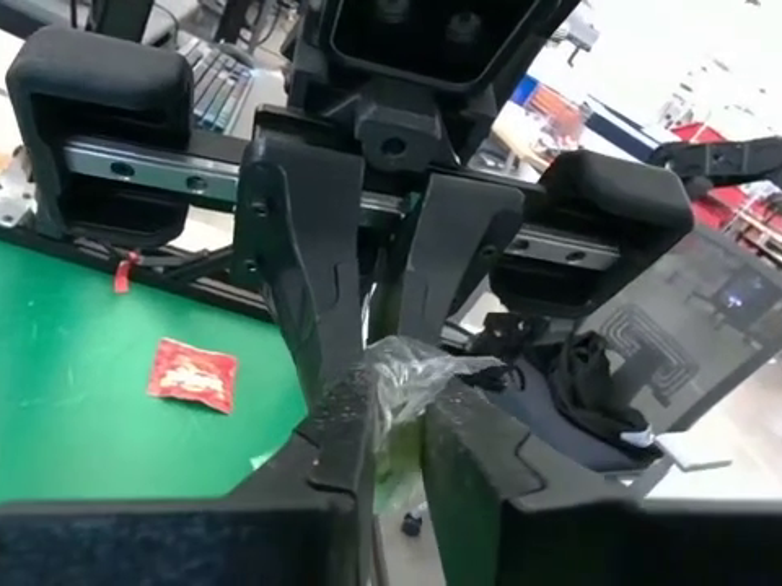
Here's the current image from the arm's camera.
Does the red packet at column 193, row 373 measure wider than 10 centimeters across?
no
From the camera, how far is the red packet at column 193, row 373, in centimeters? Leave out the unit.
53.9
